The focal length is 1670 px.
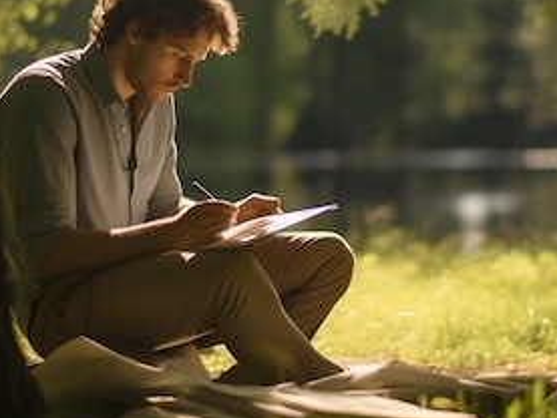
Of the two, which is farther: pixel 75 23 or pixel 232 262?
pixel 75 23

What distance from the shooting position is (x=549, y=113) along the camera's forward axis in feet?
219

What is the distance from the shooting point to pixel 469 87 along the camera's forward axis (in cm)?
6225

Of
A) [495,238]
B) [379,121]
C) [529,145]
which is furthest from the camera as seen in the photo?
[529,145]

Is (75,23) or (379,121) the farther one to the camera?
(379,121)

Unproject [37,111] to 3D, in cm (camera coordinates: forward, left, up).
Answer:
(478, 68, 28)

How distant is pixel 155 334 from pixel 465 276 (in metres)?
5.06

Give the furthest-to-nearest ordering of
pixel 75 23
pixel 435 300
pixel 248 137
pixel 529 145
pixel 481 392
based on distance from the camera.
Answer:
1. pixel 529 145
2. pixel 248 137
3. pixel 75 23
4. pixel 435 300
5. pixel 481 392

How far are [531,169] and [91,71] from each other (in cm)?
4132

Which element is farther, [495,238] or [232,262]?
[495,238]

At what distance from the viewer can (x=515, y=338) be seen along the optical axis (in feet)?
23.5

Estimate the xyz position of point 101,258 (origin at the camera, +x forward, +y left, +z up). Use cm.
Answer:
(476, 50, -14)

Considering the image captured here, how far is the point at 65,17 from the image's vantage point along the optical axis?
35.6m

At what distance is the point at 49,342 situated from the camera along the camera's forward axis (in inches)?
196

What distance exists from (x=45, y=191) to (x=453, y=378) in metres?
1.25

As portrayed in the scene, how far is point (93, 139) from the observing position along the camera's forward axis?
16.3 ft

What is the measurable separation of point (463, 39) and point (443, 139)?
266 inches

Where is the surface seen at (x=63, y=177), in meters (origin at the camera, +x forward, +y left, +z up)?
(4.77, 0.61, 0.09)

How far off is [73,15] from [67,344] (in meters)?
31.5

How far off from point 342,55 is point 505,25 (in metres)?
15.6

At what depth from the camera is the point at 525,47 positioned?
206 ft

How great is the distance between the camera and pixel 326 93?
49.6 metres

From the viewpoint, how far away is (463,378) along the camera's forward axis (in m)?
4.58
